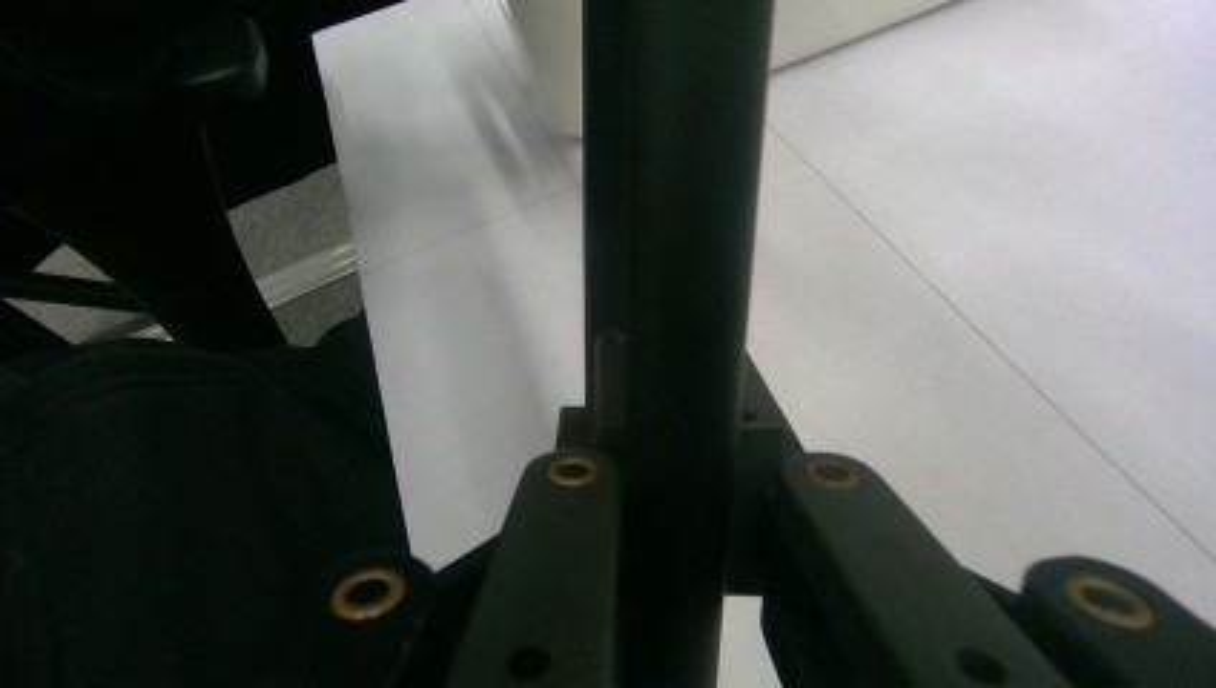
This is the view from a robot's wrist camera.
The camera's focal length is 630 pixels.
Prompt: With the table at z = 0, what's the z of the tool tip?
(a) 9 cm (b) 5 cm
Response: (a) 9 cm

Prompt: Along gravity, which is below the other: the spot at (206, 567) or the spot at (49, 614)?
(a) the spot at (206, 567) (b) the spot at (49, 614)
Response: (a) the spot at (206, 567)

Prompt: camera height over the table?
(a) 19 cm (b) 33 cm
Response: (a) 19 cm

